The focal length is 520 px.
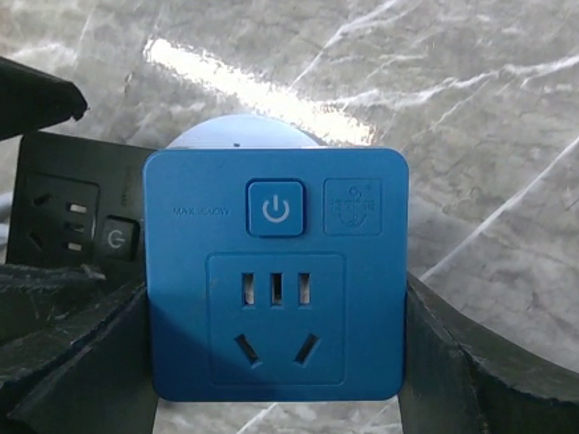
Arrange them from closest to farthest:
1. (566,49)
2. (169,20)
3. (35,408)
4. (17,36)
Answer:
(35,408) < (566,49) < (169,20) < (17,36)

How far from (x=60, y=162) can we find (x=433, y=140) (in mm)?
149

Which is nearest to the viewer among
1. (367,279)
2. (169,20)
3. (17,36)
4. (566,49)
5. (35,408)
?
(35,408)

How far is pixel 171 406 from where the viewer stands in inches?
10.19

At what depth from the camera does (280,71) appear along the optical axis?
24.5 cm

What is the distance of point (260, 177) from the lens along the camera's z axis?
4.47 inches

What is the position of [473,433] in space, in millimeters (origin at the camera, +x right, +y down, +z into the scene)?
(26, 30, 73)

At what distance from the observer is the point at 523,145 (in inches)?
8.54

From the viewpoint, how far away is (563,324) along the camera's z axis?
0.698 feet

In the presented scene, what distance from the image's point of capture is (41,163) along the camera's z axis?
17.5 centimetres

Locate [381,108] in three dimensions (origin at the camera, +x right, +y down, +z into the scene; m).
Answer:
(0.041, -0.049, 0.232)

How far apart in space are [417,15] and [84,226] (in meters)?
0.16

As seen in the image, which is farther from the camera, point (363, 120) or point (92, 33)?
point (92, 33)

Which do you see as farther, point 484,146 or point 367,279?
point 484,146

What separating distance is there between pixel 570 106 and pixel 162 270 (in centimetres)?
18.2

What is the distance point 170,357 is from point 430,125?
15.7 centimetres

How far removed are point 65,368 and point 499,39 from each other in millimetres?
210

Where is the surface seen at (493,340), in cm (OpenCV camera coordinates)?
(3.6, 2.2, 9.2)

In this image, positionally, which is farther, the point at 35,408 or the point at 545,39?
the point at 545,39

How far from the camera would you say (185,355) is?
119mm

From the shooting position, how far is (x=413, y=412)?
11.4 centimetres

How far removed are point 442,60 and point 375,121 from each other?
0.128 feet

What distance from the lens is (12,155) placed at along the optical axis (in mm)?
285
